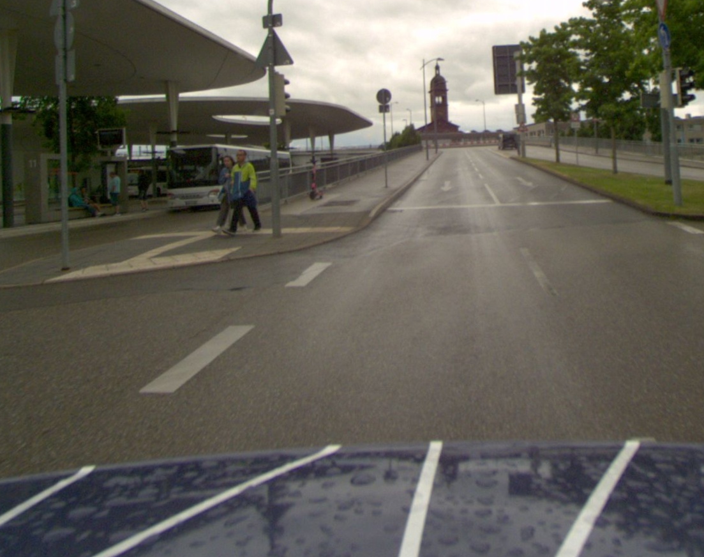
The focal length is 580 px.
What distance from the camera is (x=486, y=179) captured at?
82.6ft

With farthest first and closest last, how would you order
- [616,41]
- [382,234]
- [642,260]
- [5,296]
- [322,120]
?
[322,120] → [616,41] → [382,234] → [5,296] → [642,260]

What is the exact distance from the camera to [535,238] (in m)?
10.2

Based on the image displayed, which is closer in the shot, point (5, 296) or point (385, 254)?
point (5, 296)

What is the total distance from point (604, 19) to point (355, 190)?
12.0 metres

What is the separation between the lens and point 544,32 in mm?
29633

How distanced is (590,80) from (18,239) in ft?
65.8

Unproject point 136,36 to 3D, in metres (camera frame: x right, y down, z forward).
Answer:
(-7.95, -9.07, 21.80)

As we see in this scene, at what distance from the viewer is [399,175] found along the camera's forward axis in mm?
29054

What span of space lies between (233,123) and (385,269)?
187 feet

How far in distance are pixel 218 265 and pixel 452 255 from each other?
3598 millimetres

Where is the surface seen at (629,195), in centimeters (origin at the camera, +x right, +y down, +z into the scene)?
(759, -214, 1479)

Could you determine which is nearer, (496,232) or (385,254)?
(385,254)

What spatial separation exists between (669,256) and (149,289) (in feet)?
23.7

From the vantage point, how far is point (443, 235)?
11.4 meters

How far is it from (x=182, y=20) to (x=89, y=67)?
733 cm

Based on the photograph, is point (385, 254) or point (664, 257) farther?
point (385, 254)

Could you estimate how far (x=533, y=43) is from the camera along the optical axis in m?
29.9

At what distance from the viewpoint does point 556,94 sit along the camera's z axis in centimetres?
2961

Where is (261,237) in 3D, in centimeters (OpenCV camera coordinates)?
(-172, -88, 1220)

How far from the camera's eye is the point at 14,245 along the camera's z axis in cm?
1684

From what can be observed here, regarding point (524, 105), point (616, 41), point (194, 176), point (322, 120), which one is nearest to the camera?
point (616, 41)

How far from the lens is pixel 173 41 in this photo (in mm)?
23300
